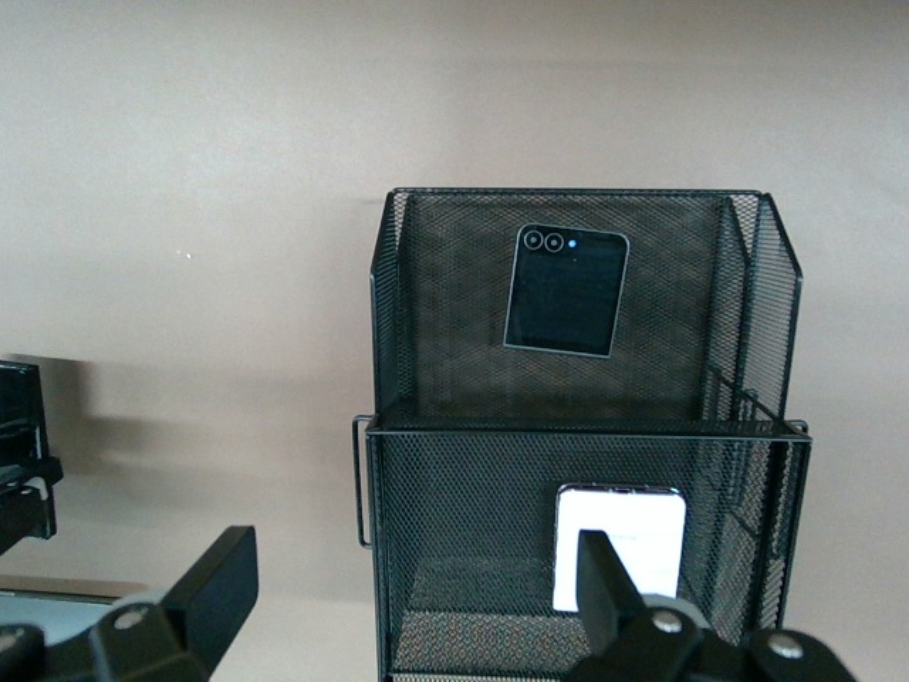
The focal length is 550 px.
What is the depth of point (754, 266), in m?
0.358
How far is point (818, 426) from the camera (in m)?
0.449
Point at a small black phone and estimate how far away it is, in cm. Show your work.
Position in the image: (570, 269)
Edges: (559, 351), (574, 227)
Span in the image = √((574 - 559)² + (351 - 227)²) = 125 px
True span ≈ 8.1 cm
Depth = focal length · true span / span in the image = 550 · 8.1 / 125 = 35.6 cm
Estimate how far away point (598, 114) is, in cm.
40.6
